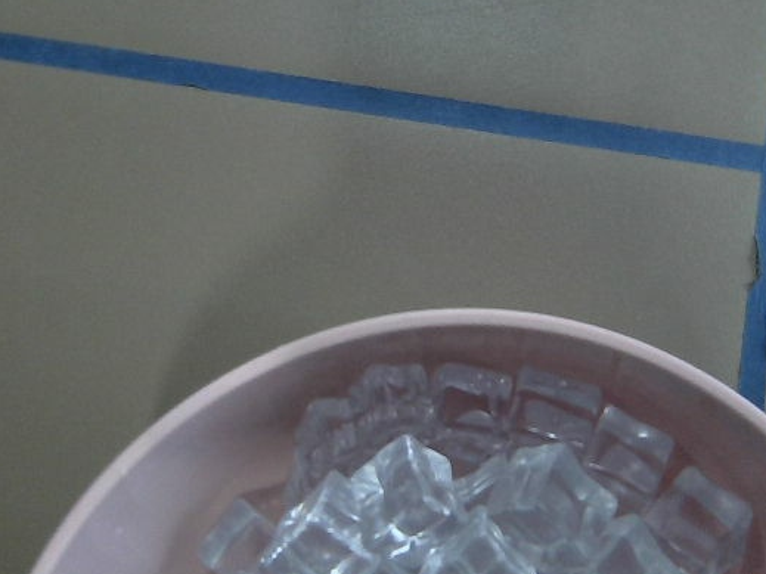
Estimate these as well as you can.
[request] If something struck the ice cube at pixel [698, 523] on its right as seen in the photo, would the ice cube at pixel [698, 523] move toward the edge or the middle of the frame?
[reply] The middle
[request] Which vertical edge of the frame is the closest one to the pink bowl at pixel [118, 559], left or right?
[reply] Left
